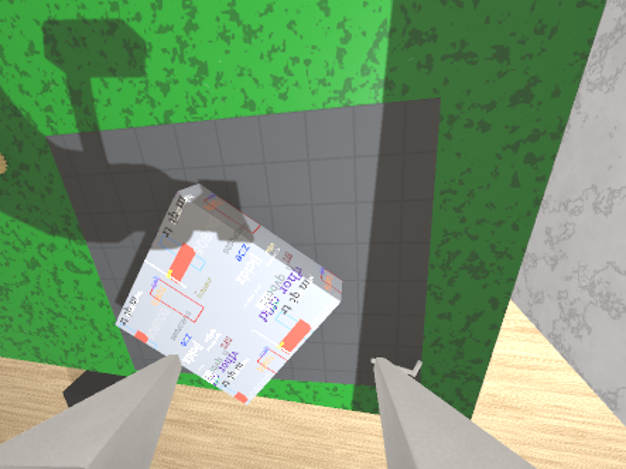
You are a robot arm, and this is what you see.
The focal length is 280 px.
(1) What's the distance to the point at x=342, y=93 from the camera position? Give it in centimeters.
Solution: 23.7
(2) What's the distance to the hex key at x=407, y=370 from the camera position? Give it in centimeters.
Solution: 32.7
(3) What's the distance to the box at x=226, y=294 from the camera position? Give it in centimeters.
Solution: 27.8
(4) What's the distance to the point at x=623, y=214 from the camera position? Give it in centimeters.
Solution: 39.4
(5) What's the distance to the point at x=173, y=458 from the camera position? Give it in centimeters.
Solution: 172.2
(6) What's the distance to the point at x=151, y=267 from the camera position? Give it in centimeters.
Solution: 27.9
